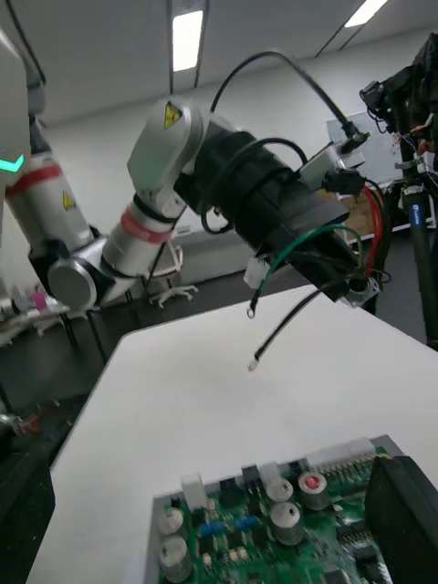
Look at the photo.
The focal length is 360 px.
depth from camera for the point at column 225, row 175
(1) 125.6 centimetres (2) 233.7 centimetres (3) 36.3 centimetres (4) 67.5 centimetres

(3) 36.3 centimetres

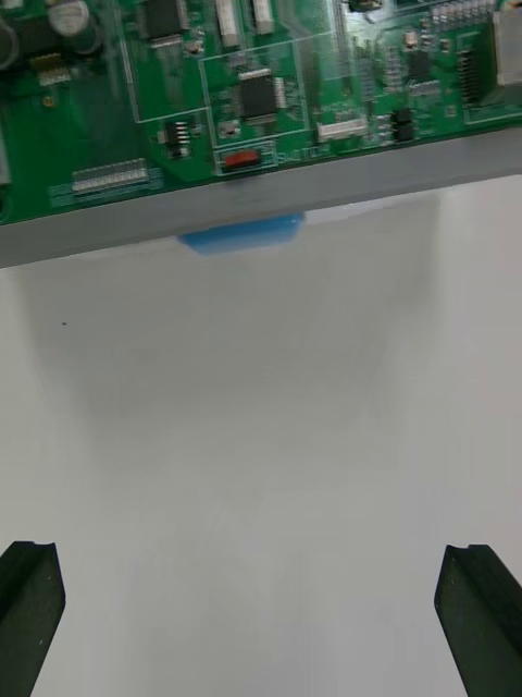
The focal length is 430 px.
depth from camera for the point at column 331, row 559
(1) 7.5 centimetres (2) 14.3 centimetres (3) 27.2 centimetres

(3) 27.2 centimetres

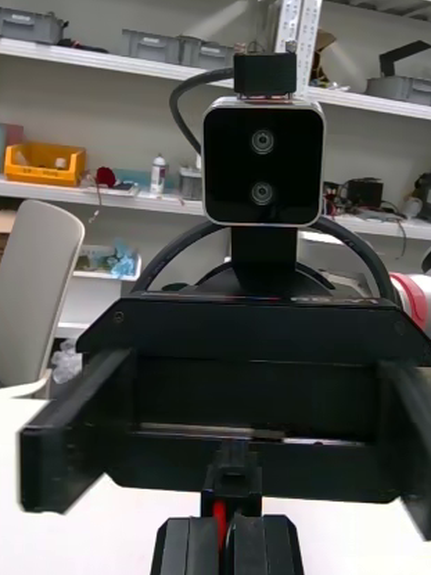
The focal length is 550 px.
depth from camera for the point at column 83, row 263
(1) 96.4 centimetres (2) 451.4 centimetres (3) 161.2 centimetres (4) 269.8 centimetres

(4) 269.8 centimetres

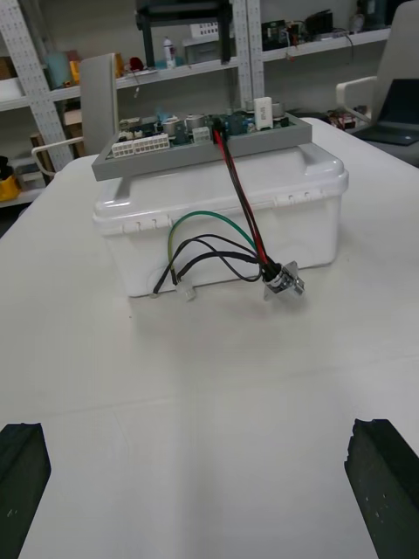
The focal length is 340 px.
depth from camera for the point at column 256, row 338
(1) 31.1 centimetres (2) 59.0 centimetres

(1) 31.1 centimetres

